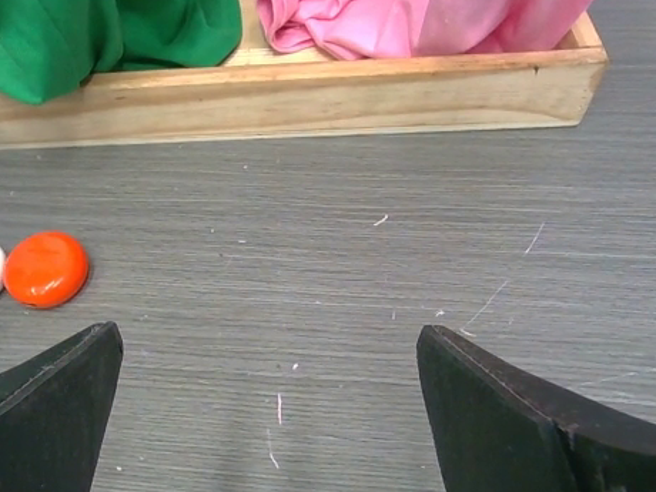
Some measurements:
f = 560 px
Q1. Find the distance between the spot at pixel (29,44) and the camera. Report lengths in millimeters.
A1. 290

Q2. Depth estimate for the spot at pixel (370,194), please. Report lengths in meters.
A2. 0.370

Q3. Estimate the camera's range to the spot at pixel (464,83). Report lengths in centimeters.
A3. 37.2

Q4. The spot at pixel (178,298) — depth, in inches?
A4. 12.7

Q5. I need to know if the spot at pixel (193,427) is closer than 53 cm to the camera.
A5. yes

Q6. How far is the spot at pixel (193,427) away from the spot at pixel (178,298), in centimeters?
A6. 7.9

